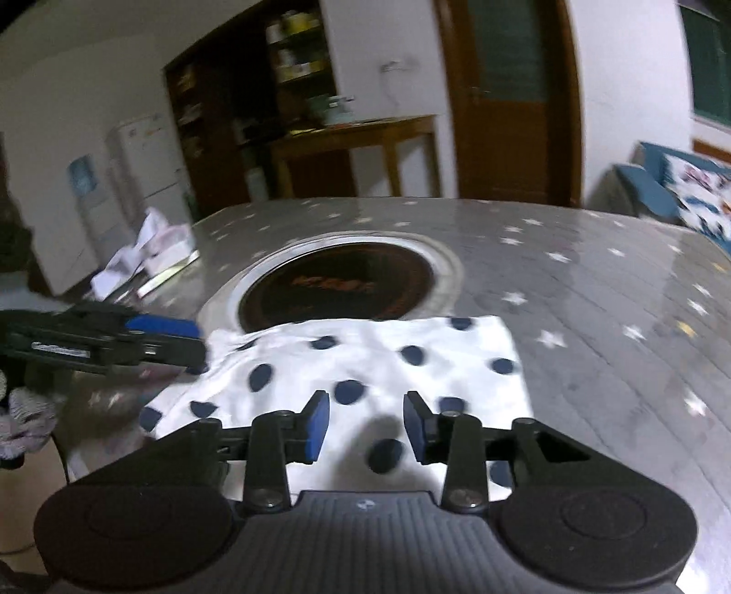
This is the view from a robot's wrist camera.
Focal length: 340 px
Estimate how far from the lens pixel (203, 197) is. Report lengths in metres. ~3.50 m.
Quick sanity check: pixel (603, 340) more than 0.1 m out from the camera? Write 1 for yes and 0 for no. 1
I want to know how far pixel (218, 533) is from the camera. Report lengths in metres. ~0.05 m.
Need depth of pixel (145, 122) from the camera. Report lengths in metres. ~2.41 m.
How far away does pixel (491, 137) sit from the point where this was shot in metres? ~2.03 m.
